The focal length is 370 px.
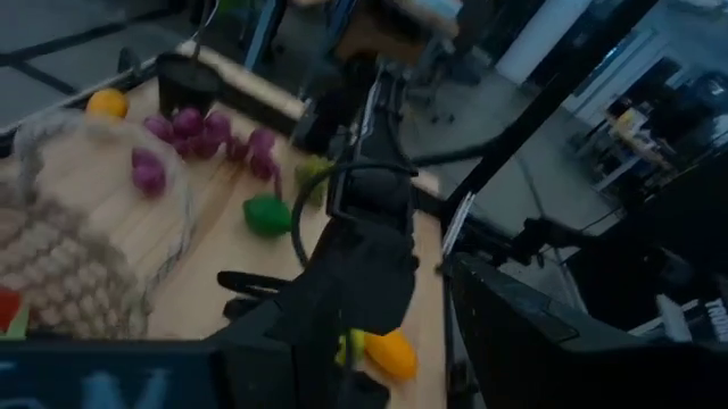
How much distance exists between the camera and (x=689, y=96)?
15.228ft

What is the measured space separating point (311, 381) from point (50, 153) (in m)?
0.656

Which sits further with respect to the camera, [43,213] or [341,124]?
[341,124]

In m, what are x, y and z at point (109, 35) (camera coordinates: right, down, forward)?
(-1.564, -1.052, 2.222)

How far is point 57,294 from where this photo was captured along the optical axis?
0.366 metres

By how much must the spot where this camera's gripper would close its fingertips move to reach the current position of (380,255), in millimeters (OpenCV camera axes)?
(0, 14, 153)

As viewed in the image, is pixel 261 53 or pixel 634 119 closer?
pixel 261 53

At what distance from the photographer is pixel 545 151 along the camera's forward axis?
5109 mm

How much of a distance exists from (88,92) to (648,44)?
6.624 m

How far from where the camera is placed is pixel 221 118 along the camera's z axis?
66.9cm

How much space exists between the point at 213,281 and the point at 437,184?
0.707m

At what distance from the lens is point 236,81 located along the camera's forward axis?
0.912 meters

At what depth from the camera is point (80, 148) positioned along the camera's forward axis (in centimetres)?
56.3

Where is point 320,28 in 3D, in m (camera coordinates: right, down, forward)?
(-0.508, -1.979, 4.048)

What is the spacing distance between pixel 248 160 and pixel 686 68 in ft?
20.359

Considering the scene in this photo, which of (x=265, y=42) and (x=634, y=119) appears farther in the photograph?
(x=634, y=119)

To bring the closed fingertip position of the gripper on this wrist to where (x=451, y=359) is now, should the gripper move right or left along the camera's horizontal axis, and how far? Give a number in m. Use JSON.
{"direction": "right", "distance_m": 0.139}

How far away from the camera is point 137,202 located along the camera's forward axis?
0.548 metres

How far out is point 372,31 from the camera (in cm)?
255.7

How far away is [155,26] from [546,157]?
4.725 m

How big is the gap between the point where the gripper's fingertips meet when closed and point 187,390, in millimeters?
80

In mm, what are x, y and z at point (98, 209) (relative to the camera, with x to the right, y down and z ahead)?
(-375, 2, 510)

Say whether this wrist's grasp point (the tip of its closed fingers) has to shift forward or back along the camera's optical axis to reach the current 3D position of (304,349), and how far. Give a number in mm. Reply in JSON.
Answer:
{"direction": "back", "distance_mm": 46}

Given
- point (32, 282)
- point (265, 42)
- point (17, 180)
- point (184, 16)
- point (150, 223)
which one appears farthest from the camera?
point (184, 16)

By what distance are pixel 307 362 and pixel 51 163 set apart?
64.3 cm

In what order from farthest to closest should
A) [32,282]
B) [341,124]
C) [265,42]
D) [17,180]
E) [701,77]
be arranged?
[701,77] → [265,42] → [341,124] → [32,282] → [17,180]

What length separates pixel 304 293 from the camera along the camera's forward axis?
0.076m
